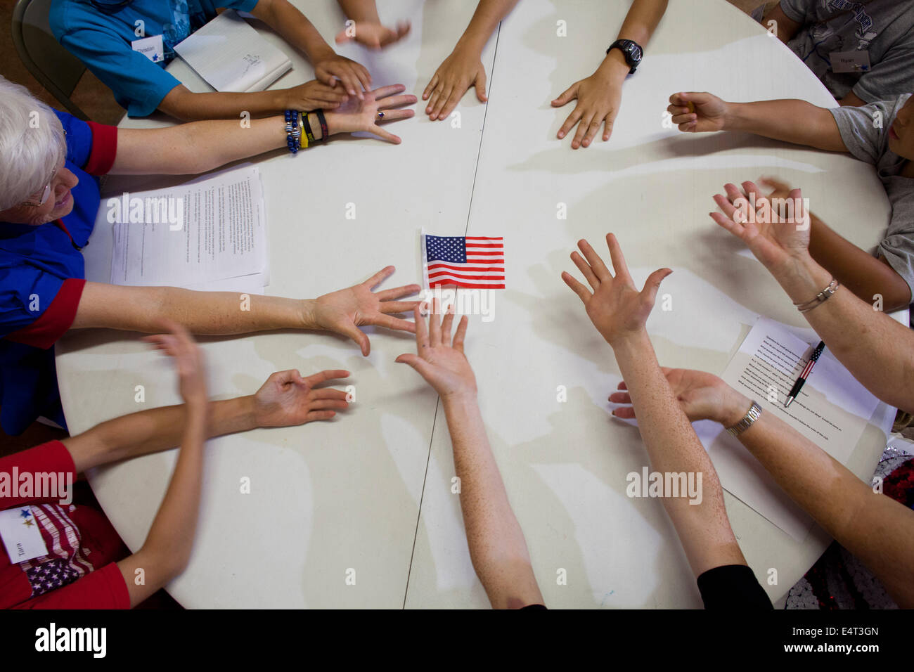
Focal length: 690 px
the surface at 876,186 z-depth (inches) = 44.8
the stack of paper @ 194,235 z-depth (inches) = 43.2
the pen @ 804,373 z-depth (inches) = 39.6
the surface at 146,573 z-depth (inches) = 33.8
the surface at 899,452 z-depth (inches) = 40.5
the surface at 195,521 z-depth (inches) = 35.6
